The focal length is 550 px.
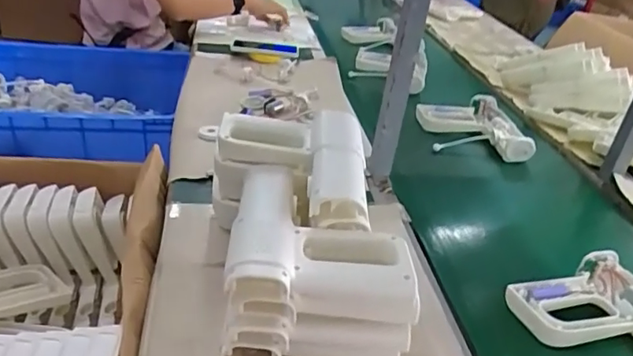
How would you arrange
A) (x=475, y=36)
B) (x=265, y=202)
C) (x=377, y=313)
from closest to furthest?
(x=377, y=313) < (x=265, y=202) < (x=475, y=36)

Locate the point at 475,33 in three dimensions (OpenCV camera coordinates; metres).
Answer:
(0.540, -0.492, 1.889)

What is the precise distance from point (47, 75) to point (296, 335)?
116.9cm

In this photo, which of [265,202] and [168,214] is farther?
[168,214]

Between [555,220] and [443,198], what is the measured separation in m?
0.222

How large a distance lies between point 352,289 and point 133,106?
44.67 inches

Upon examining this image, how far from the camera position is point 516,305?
67.7 centimetres

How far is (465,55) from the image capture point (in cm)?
164.6

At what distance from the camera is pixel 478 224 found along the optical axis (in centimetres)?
115.2

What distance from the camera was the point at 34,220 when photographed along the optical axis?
30.59 inches

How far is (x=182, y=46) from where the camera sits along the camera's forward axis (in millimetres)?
1959

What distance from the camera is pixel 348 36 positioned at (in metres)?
1.682

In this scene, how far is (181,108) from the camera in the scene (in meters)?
1.131

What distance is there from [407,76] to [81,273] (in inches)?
22.38

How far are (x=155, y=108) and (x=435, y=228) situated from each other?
81.2 cm

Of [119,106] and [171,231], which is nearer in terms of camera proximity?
[171,231]

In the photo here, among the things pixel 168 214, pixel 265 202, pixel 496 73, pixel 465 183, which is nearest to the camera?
pixel 265 202

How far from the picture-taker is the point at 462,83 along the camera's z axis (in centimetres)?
147.3

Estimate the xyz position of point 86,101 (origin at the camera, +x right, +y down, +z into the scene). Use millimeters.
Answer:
(-536, -177, 1291)

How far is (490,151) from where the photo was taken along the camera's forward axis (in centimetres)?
106.0

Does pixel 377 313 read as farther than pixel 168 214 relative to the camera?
No

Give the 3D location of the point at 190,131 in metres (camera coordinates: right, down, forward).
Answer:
(-0.257, -0.094, 1.128)

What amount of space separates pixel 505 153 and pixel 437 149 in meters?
0.125
